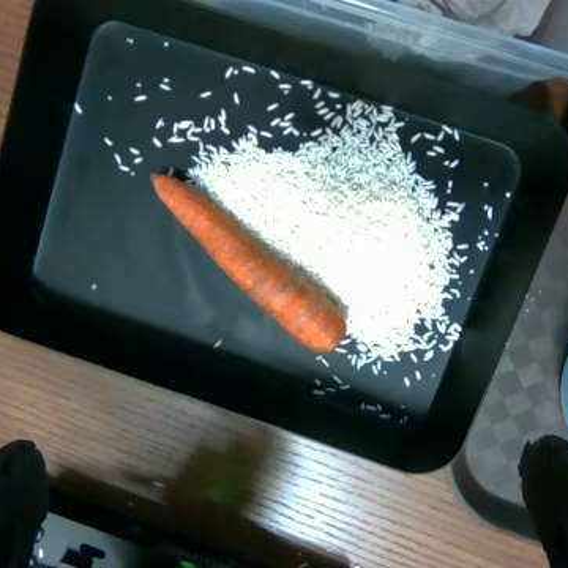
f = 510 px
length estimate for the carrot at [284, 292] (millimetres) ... 131
